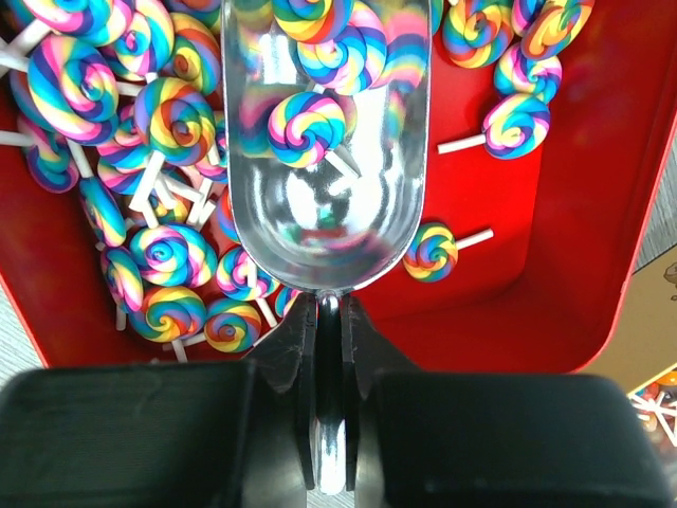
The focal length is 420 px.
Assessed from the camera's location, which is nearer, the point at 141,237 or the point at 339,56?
the point at 339,56

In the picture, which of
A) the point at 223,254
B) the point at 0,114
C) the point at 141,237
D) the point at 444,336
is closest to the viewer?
the point at 0,114

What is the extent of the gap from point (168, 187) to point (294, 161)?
41mm

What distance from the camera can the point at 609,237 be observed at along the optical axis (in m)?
0.142

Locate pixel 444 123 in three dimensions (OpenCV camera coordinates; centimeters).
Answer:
(4.1, -5.1, 16.0)

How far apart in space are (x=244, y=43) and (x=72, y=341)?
104 mm

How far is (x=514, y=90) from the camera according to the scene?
0.153 meters

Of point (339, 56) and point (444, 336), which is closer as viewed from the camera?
point (339, 56)

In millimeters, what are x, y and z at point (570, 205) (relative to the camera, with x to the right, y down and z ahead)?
(90, -19, 161)

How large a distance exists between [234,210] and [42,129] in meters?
0.058

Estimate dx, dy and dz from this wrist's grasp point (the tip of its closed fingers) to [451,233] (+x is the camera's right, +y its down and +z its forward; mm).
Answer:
(50, -27, 28)

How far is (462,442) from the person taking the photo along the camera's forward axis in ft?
0.101

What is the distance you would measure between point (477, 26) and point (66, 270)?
15.8 centimetres

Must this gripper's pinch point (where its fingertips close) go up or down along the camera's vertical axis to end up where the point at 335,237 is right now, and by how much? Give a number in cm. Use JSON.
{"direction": "up", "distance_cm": 2.3}

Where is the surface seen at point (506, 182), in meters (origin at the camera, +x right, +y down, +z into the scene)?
(0.071, -0.030, 0.177)

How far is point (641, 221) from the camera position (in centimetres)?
12.8

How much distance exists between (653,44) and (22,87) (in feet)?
0.572

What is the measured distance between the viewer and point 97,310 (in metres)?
0.148

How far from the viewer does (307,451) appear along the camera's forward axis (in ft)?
0.250

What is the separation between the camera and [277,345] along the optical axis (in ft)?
0.305

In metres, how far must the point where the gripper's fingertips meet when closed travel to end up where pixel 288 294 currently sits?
0.031

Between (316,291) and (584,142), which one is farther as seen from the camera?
(584,142)

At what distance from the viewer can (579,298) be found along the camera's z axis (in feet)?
0.526

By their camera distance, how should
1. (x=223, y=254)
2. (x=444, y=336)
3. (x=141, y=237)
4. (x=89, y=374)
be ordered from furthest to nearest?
(x=444, y=336), (x=223, y=254), (x=141, y=237), (x=89, y=374)

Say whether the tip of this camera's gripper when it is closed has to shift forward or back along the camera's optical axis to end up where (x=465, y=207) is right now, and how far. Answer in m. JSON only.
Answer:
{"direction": "forward", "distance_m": 0.029}

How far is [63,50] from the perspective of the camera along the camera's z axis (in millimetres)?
106

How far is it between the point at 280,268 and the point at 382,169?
0.153ft
